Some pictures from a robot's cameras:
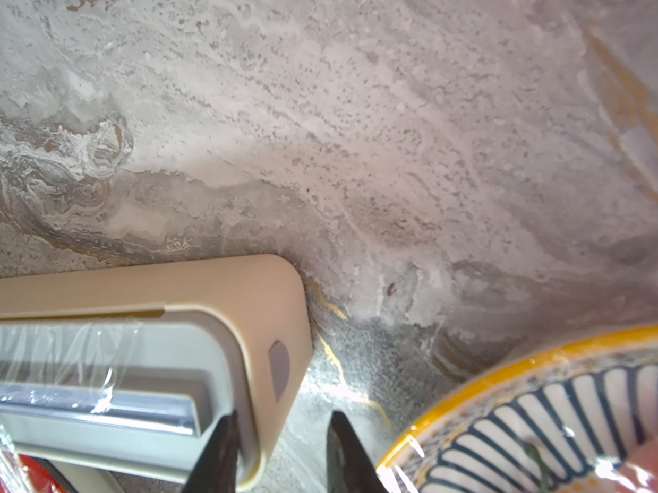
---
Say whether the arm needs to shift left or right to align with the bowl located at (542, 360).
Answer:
That's right.
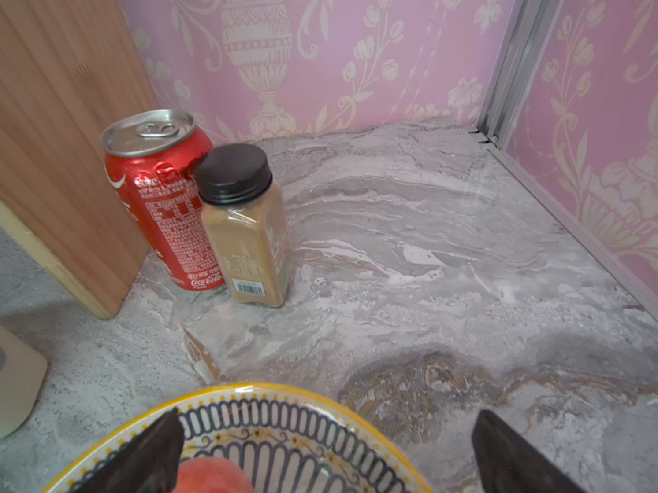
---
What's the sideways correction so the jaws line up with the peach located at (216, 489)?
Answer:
4.3 cm to the left.
